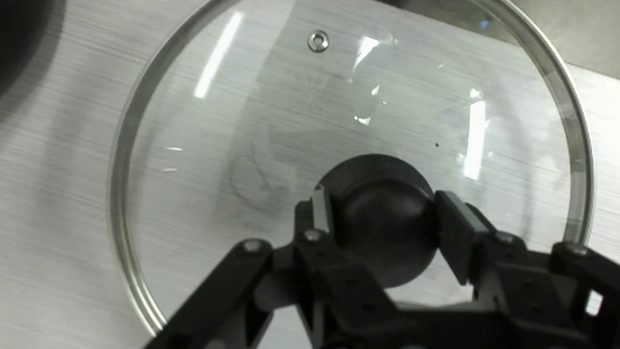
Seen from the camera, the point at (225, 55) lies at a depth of 24.4 centimetres.
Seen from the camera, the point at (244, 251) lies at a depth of 11.5 centimetres.
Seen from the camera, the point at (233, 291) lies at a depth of 9.9 centimetres.
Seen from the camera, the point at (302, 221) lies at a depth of 14.4 centimetres.
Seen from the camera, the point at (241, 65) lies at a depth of 24.5 centimetres.
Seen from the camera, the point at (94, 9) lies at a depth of 24.0 centimetres.
